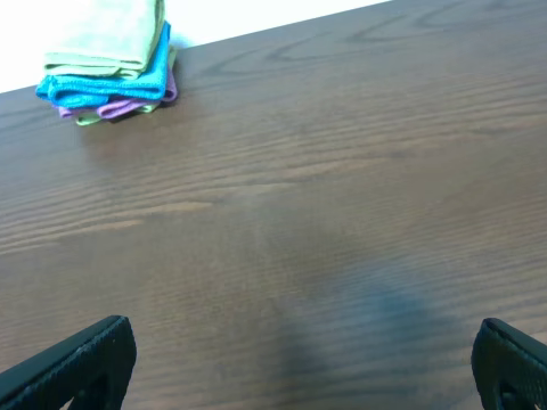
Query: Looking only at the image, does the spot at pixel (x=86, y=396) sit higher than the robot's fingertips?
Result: No.
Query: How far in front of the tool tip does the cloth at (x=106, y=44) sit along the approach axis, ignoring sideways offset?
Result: Something like 34.4 centimeters.
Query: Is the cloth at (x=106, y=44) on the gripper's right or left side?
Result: The answer is left.
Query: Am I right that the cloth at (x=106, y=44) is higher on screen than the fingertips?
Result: Yes.
